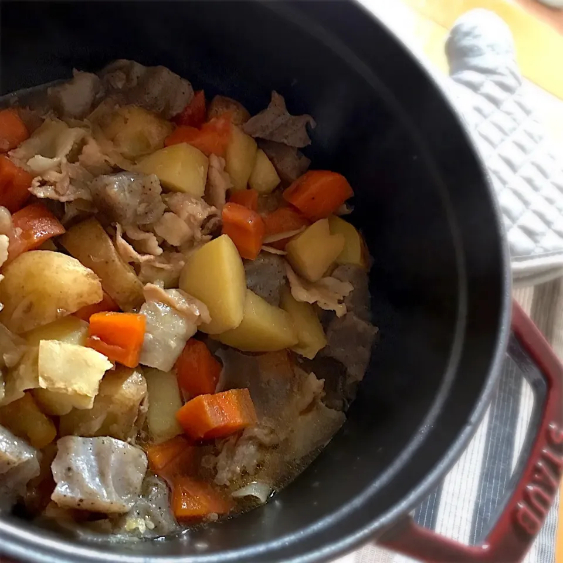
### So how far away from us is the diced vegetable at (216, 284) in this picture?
36.5 cm

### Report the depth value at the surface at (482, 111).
44.4 cm

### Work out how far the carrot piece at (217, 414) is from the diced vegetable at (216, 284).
5.2 cm

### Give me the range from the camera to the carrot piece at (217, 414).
35.7 cm

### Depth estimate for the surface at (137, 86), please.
40.0 cm

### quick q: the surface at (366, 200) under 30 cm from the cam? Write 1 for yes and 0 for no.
0

